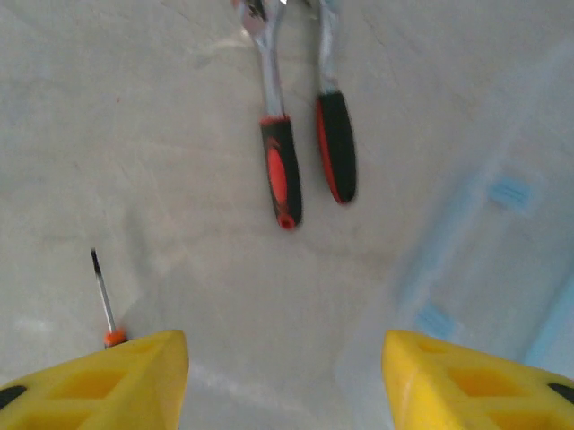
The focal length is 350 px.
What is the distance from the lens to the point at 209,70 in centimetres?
19.6

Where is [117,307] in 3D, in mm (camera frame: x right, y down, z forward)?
(-97, 54, 205)

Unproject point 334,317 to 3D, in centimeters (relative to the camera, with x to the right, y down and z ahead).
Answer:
(3.6, 7.0, 24.4)

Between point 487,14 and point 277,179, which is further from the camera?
point 487,14

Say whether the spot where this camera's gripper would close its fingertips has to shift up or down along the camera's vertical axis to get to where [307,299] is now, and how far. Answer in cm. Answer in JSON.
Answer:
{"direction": "down", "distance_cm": 2.1}

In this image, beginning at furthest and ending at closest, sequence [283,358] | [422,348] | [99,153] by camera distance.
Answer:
[283,358], [99,153], [422,348]

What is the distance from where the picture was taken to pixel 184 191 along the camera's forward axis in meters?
0.20

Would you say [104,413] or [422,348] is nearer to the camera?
[104,413]

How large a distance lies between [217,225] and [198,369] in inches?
3.76

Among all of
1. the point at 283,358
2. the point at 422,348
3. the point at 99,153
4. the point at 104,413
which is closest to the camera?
the point at 104,413

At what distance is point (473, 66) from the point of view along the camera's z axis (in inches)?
9.39

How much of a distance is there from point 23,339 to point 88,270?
5.2 cm

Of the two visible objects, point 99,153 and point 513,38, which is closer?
point 99,153

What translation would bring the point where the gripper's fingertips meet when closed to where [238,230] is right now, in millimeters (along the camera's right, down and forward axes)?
(-28, -26, 123)

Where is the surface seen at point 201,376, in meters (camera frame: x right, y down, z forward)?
(-0.052, 0.104, 0.227)

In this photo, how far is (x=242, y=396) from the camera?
237 mm

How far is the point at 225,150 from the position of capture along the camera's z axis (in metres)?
0.21

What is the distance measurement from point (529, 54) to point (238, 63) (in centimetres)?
20.9

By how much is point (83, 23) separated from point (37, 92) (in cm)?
4.2

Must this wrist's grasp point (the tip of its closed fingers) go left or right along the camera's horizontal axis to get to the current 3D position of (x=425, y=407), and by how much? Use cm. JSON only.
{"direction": "right", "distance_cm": 2.7}

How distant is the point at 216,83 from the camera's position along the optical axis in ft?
0.65

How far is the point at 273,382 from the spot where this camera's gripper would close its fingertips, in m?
0.17

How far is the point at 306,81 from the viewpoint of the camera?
211 mm

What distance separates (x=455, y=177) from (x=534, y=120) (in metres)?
0.08

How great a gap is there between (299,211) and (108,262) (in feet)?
0.37

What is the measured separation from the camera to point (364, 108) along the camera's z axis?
22.3 cm

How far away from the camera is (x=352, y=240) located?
238mm
